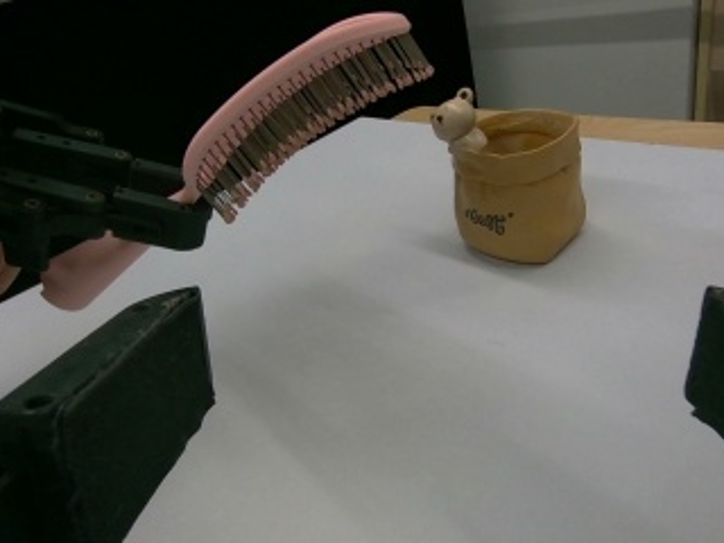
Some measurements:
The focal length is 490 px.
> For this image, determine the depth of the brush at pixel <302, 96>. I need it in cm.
21 centimetres
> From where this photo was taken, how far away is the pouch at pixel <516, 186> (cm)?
28 centimetres
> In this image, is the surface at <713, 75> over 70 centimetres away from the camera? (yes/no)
yes
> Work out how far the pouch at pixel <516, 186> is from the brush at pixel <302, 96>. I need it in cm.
13 centimetres
